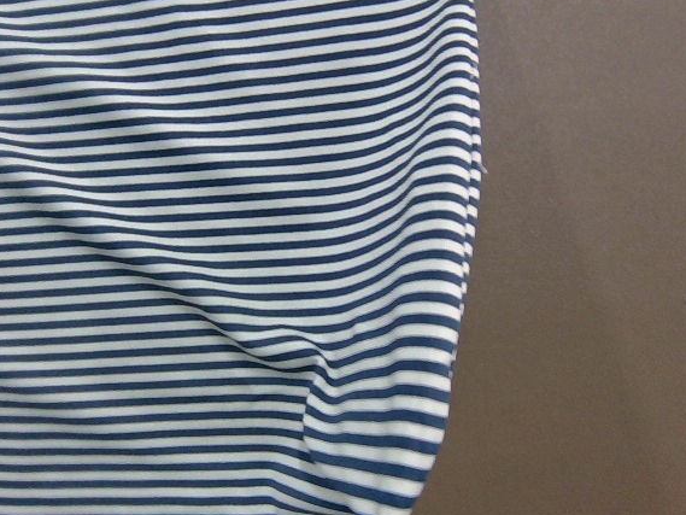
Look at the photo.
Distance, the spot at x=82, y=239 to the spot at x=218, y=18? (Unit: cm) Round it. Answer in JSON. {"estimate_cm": 10}
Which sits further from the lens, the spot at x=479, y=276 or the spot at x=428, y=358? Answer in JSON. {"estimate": "spot at x=479, y=276"}
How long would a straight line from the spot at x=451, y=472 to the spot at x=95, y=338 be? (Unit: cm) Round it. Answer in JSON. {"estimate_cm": 14}
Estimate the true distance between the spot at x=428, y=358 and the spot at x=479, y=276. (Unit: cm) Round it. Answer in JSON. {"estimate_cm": 6}
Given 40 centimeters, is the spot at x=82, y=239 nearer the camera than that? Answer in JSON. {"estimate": true}
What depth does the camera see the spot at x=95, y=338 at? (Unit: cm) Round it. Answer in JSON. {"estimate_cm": 20}
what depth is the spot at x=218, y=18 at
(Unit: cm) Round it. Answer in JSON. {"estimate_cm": 21}
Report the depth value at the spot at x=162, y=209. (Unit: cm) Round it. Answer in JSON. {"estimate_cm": 20}
